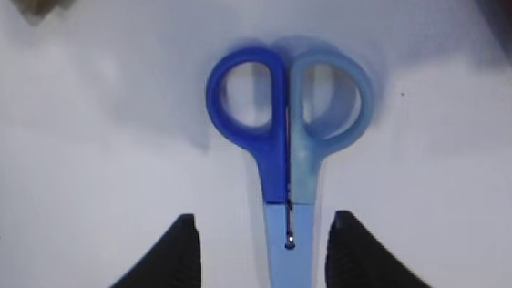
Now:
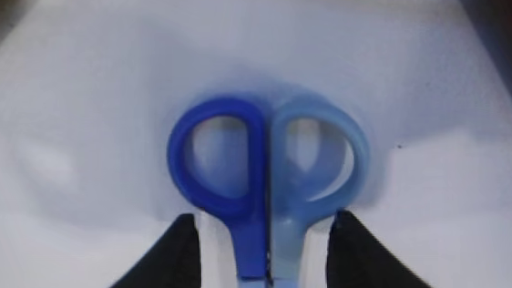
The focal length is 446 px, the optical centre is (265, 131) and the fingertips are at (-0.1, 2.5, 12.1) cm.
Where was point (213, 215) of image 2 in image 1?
[242, 148]
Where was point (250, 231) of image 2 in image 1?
[273, 161]
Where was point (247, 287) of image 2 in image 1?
[271, 210]
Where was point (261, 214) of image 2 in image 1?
[283, 148]
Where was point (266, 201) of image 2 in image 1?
[287, 136]
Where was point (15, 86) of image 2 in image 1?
[83, 37]
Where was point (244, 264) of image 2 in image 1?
[268, 190]
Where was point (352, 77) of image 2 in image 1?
[361, 30]
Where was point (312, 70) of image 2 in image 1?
[327, 23]
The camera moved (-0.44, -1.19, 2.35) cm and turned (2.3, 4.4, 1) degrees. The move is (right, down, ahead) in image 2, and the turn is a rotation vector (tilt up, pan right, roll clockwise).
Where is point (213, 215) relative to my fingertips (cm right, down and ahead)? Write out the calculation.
Match in image 1: (242, 148)
Lens distortion: small
Without the rotation = (242, 148) rotated by (-2.3, -4.4, -1) degrees = (208, 167)
Parallax in y = 167 - 215 = -48 px
Pixels from centre = 167 - 131 = 36 px
Depth = (focal length * move down - pixels from centre * move ahead) / parallax = (446 * (-1.19) - 36 * 2.35) / (-48) = (-530.74 - 84.6) / (-48) = -615.34 / (-48) = 12.8 cm
Right of the camera = (x - centre x) * depth / focal length = (213 - 265) * 12.8 / 446 = -1.5 cm
Down from the camera = (y - centre y) * depth / focal length = (215 - 131) * 12.8 / 446 = 2.4 cm
From the fingertips = (right, down, depth) - fingertips = (-1.5, 2.4, 12.8) - (-0.1, 2.5, 12.1) = (-1.4, -0.1, 0.7) cm
Between the fingers? maybe
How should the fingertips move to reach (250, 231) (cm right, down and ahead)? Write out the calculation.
Match in image 1: (273, 161)
Lens distortion: small
Without the rotation = (273, 161) rotated by (-2.3, -4.4, -1) degrees = (239, 179)
Parallax in y = 179 - 231 = -52 px
Pixels from centre = 179 - 131 = 48 px
Depth = (focal length * move down - pixels from centre * move ahead) / parallax = (446 * (-1.19) - 48 * 2.35) / (-52) = (-530.74 - 112.8) / (-52) = -643.54 / (-52) = 12.4 cm
Right of the camera = (x - centre x) * depth / focal length = (250 - 265) * 12.4 / 446 = -0.4 cm
Down from the camera = (y - centre y) * depth / focal length = (231 - 131) * 12.4 / 446 = 2.8 cm
From the fingertips = (right, down, depth) - fingertips = (-0.4, 2.8, 12.4) - (-0.1, 2.5, 12.1) = (-0.3, 0.3, 0.3) cm
Between the fingers? yes
